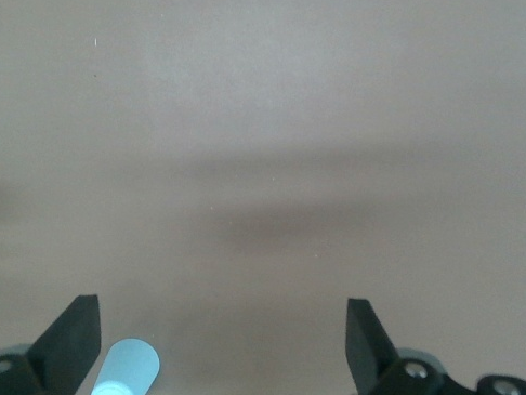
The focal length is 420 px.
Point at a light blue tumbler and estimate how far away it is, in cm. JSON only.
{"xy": [128, 373], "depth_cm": 52.4}
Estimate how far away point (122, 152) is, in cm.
55.6
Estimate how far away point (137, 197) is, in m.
0.563
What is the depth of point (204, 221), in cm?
56.6
